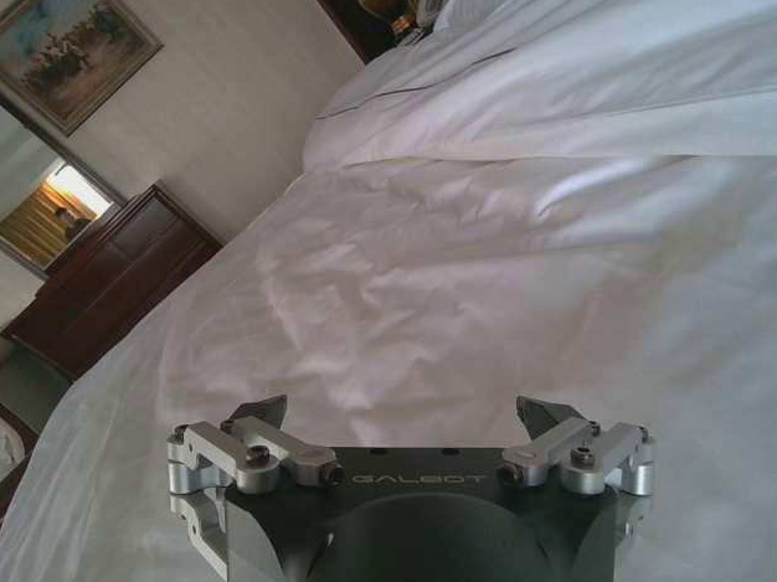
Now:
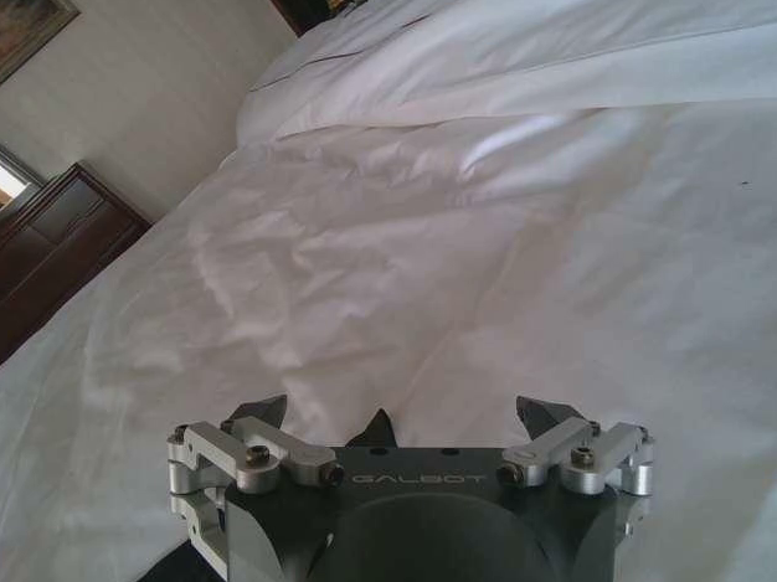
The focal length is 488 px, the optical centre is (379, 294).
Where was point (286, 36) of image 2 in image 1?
[353, 65]
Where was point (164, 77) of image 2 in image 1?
[236, 102]
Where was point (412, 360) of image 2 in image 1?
[486, 415]
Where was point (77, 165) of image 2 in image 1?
[154, 187]
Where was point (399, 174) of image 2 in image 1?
[469, 212]
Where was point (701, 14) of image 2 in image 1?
out of view
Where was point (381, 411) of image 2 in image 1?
hidden
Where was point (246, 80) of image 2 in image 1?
[312, 103]
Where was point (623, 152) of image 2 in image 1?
[717, 204]
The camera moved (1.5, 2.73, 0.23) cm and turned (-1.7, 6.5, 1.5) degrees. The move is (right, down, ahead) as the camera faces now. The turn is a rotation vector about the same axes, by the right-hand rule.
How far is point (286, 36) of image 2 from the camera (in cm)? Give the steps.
Same point in image 1: (353, 65)
Lens distortion: small
Corrected for the turn = (353, 65) rotated by (1.7, -6.5, -1.5) degrees = (290, 45)
Parallax in y = 45 - 36 = 9 px, too small to triangulate
Depth: about 323.1 cm
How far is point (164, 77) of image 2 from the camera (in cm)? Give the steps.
Same point in image 1: (236, 102)
Lens distortion: small
Corrected for the turn = (236, 102) rotated by (1.7, -6.5, -1.5) degrees = (166, 81)
Parallax in y = 81 - 77 = 4 px, too small to triangulate
Depth: about 298.6 cm
